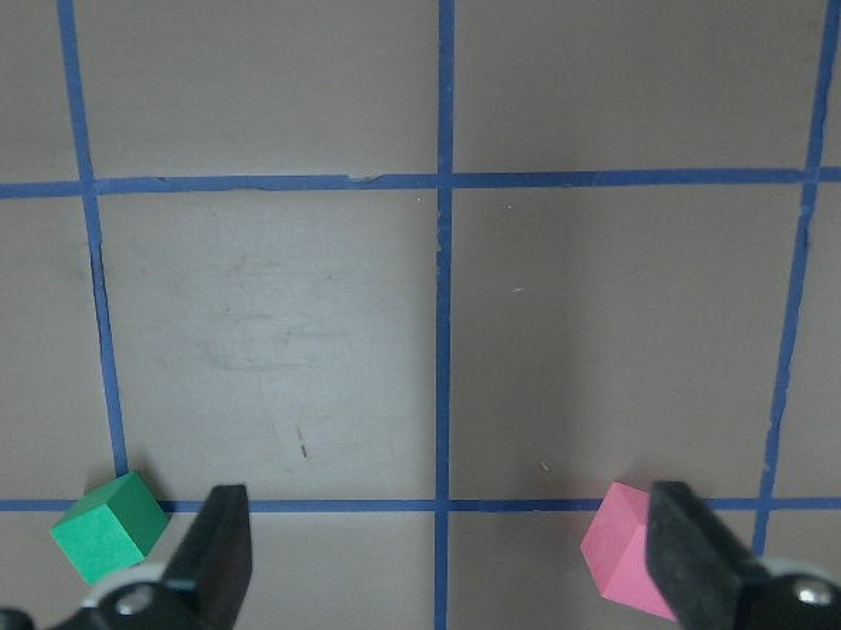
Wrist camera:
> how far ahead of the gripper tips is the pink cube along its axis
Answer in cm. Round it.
roughly 27 cm
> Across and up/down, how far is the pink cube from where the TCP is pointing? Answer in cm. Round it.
13 cm right, then 16 cm down
